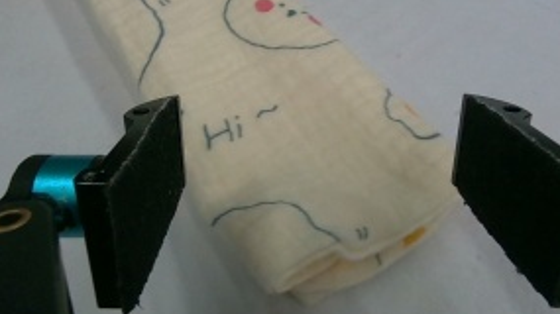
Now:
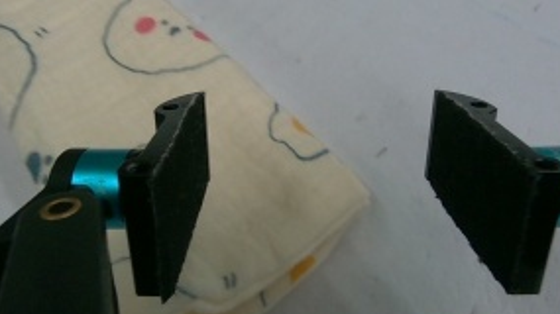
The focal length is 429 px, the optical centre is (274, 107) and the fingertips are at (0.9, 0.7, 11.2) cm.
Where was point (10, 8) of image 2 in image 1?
out of view
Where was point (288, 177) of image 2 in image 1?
[406, 152]
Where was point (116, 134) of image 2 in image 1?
[239, 99]
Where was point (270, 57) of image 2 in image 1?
[373, 49]
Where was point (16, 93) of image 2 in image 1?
[147, 51]
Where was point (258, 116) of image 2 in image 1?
[374, 97]
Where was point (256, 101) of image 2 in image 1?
[371, 83]
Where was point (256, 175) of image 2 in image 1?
[374, 148]
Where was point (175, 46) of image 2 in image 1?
[292, 26]
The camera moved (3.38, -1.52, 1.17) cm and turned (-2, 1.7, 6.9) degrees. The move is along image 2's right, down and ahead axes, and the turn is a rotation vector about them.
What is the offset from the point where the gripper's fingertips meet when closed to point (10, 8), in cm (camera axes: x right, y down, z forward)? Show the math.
Same point in image 1: out of view, so can't triangulate
Depth by eye ≈ 17.7 cm
Right of the camera = (x − centre x) × depth / focal length = (10 − 274) × 17.7 / 429 = -10.9 cm
Down from the camera = (y − centre y) × depth / focal length = (8 − 107) × 17.7 / 429 = -4.1 cm
Offset = (right, down, depth) − fingertips = (-10.9, -4.1, 17.7) − (0.9, 0.7, 11.2) = (-11.8, -4.8, 6.5) cm
Would the fingertips close on that exact spot? no
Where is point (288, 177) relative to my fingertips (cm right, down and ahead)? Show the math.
Same point in image 1: (406, 152)
Lens distortion: small
Corrected for the turn = (406, 152) rotated by (2, -1.7, -6.9) degrees = (395, 121)
Parallax in x = 395 − 288 = 107 px
Pixels from centre = 395 − 274 = 121 px
Depth = (focal length × move right − pixels from centre × move ahead) / parallax = (429 × 3.38 − 121 × 1.17) / 107 = (1450.02 − 141.57) / 107 = 1308.45 / 107 = 12.2 cm
Right of the camera = (x − centre x) × depth / focal length = (288 − 274) × 12.2 / 429 = 0.4 cm
Down from the camera = (y − centre y) × depth / focal length = (177 − 107) × 12.2 / 429 = 2.0 cm
Offset = (right, down, depth) − fingertips = (0.4, 2.0, 12.2) − (0.9, 0.7, 11.2) = (-0.5, 1.3, 1.0) cm
Would the fingertips close on that exact spot? maybe
